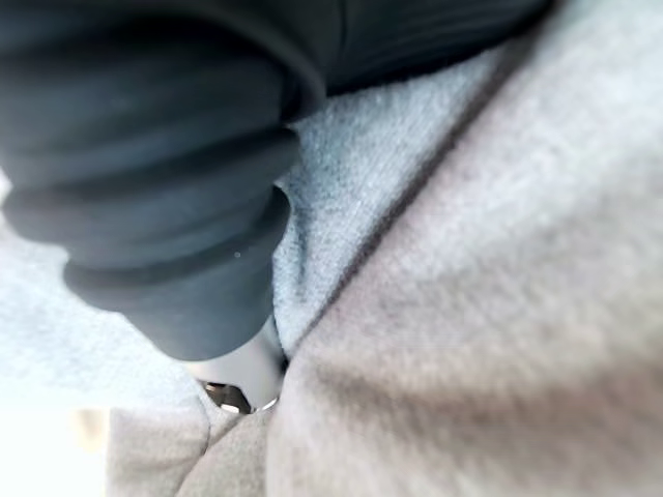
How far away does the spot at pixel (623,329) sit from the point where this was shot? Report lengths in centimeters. 7.1 centimetres
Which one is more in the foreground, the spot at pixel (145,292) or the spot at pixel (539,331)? the spot at pixel (145,292)
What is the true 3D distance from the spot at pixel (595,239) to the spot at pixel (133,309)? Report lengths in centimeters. 11.7 centimetres
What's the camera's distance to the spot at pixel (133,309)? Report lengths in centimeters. 6.9 centimetres
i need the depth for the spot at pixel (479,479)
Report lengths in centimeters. 7.9 centimetres
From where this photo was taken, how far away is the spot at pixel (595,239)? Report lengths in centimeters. 8.3 centimetres
